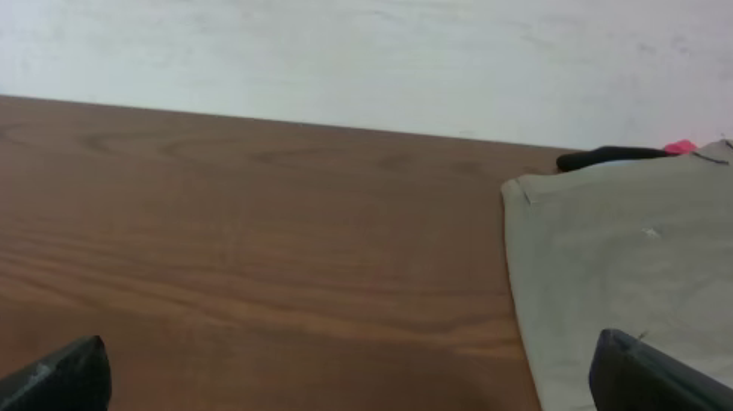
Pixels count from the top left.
finger-to-grey cloth seen at (671, 250) gap (meters) ... 0.35
